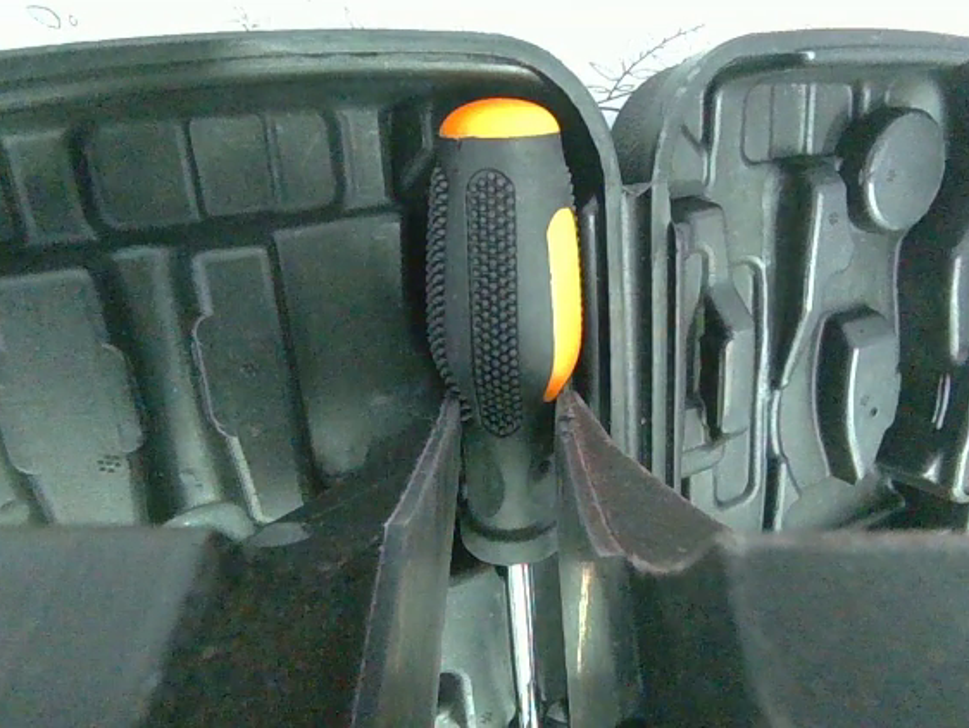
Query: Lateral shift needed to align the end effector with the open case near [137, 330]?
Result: I'd say 0.059m left.
